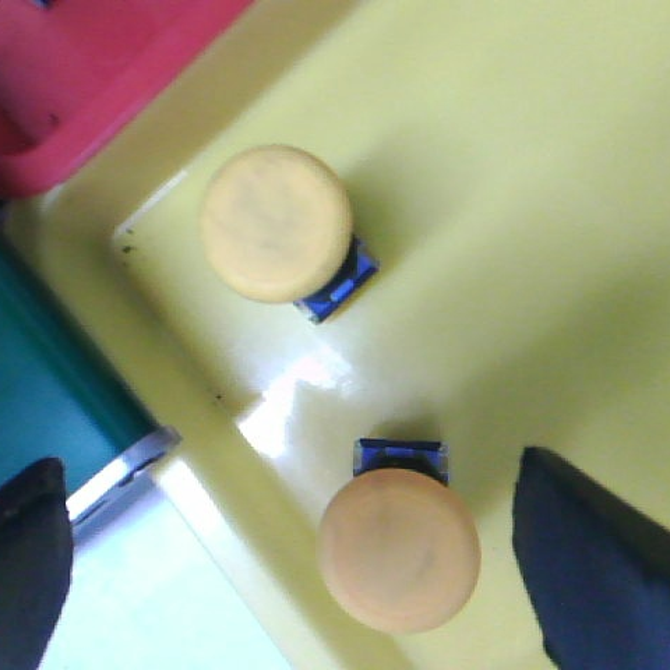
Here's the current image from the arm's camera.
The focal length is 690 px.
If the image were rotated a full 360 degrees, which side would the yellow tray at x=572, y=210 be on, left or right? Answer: right
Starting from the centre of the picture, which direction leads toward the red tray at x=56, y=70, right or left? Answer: left
